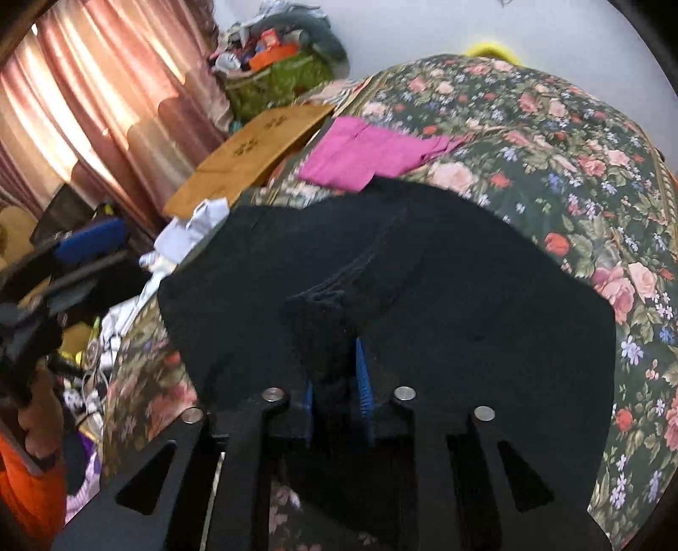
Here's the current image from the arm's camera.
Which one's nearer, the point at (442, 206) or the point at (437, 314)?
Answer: point at (437, 314)
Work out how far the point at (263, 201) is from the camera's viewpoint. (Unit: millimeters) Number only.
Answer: 387
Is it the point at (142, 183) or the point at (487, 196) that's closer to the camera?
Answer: point at (487, 196)
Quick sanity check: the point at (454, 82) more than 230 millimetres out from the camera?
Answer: Yes.
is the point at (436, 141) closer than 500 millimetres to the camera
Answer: Yes.
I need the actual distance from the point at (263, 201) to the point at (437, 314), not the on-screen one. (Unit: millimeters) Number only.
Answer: 332
